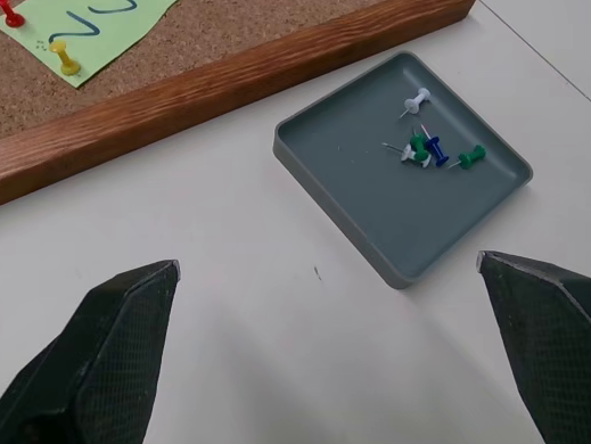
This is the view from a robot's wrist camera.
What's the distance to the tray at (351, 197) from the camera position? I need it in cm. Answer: 20
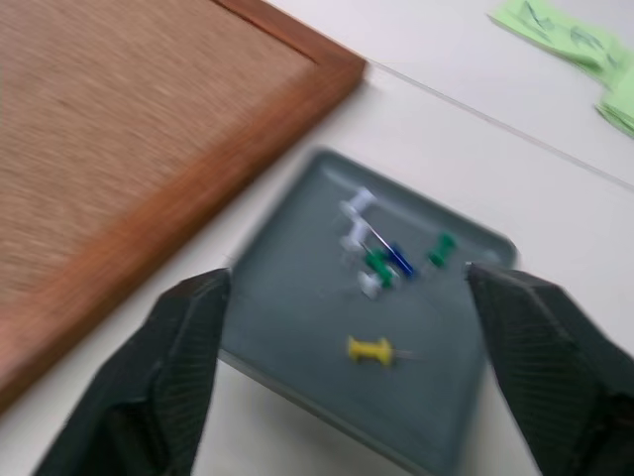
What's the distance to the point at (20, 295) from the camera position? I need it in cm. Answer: 12
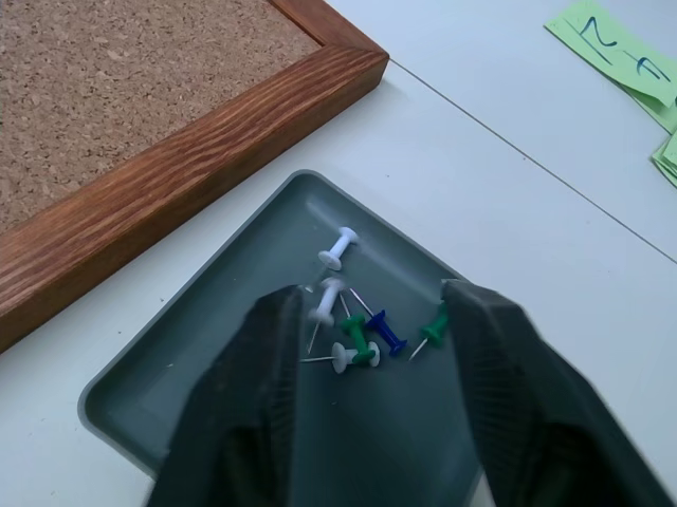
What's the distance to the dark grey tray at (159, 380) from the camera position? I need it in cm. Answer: 11
